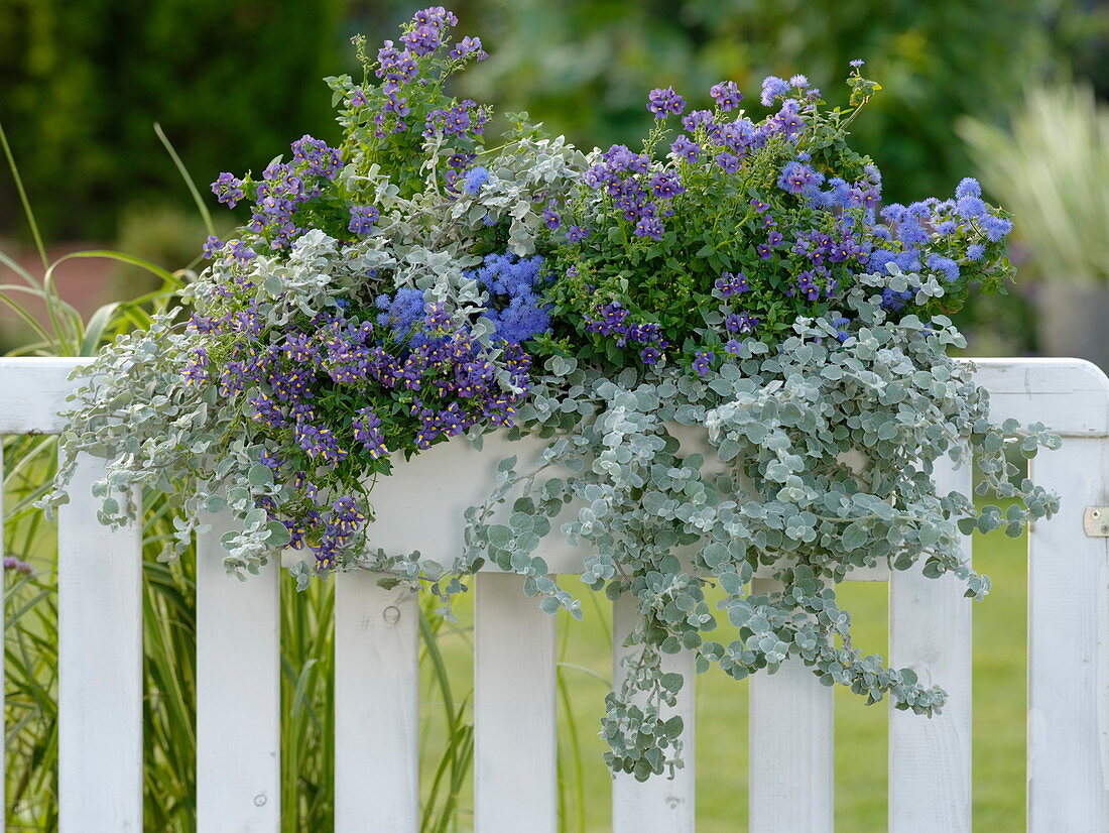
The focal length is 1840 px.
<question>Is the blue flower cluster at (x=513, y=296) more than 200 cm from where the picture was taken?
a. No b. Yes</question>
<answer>a</answer>
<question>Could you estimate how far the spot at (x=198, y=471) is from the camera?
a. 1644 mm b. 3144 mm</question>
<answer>a</answer>
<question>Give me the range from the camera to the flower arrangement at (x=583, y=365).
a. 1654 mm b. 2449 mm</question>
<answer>a</answer>
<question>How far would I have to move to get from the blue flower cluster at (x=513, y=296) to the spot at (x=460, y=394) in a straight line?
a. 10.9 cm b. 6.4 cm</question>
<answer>a</answer>
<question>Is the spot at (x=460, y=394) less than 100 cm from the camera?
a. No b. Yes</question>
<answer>a</answer>
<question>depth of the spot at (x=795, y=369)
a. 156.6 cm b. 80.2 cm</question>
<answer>a</answer>
